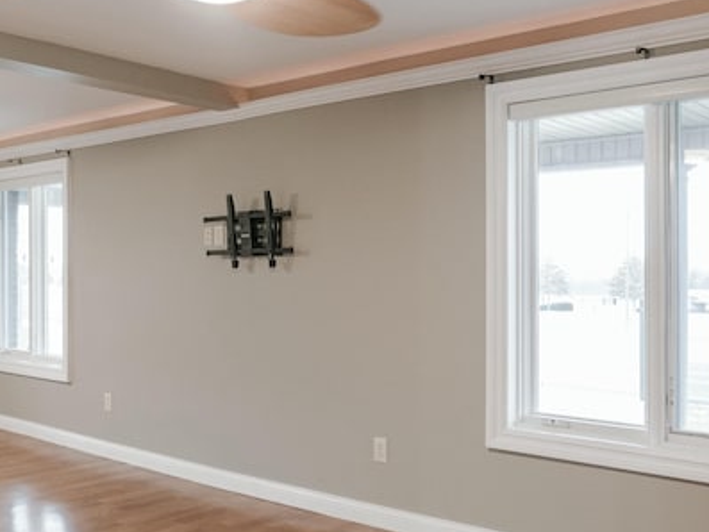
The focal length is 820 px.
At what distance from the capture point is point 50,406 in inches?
241

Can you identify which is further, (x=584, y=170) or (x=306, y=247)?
(x=306, y=247)

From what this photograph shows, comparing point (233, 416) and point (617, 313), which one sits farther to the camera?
point (233, 416)

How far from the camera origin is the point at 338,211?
14.4 feet

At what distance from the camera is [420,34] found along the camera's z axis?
377 centimetres

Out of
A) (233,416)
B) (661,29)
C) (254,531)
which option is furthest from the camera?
(233,416)

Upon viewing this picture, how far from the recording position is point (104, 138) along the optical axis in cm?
567

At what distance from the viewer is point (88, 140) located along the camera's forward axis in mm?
5786

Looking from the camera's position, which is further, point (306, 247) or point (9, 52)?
point (306, 247)

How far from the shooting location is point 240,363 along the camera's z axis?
4868 mm

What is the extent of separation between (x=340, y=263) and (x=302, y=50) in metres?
1.13

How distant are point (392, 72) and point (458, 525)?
7.33 feet

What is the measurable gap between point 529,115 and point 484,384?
1.25m

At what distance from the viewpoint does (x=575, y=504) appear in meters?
3.60

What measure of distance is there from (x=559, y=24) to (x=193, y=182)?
8.28 feet

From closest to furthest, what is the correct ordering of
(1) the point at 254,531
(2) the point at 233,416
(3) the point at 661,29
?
(3) the point at 661,29 < (1) the point at 254,531 < (2) the point at 233,416

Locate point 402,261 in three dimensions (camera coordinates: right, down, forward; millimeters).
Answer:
(240, -23, 4127)

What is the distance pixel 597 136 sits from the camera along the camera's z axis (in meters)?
3.66

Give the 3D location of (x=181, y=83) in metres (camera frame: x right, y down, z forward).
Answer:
(-0.94, -1.00, 4.40)

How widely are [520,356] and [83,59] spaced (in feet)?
8.26

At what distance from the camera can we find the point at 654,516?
3398mm

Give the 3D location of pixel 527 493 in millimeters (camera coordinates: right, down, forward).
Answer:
(777, 1025, 3735)

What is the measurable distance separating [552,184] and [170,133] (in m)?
2.62
